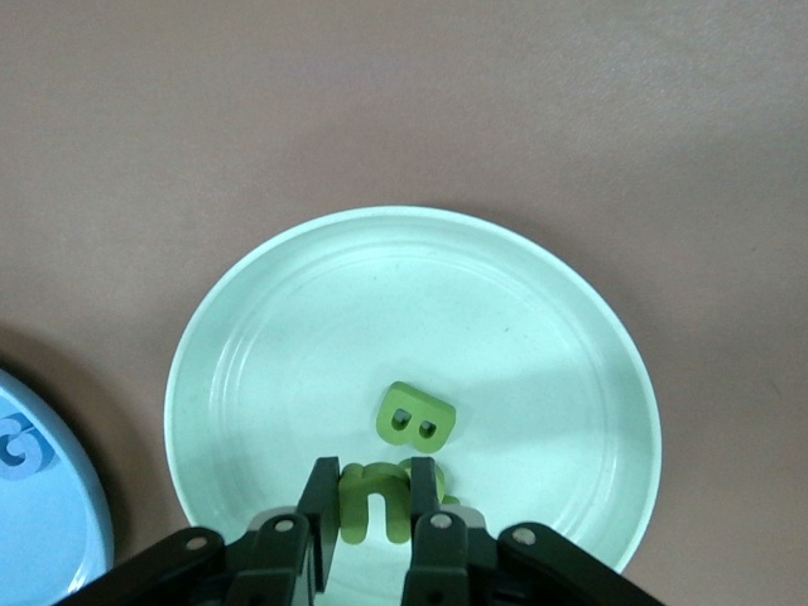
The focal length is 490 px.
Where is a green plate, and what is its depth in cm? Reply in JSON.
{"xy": [362, 299], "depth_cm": 20.4}
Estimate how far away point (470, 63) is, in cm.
18.6
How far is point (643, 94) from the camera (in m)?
0.181
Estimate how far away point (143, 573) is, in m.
0.098
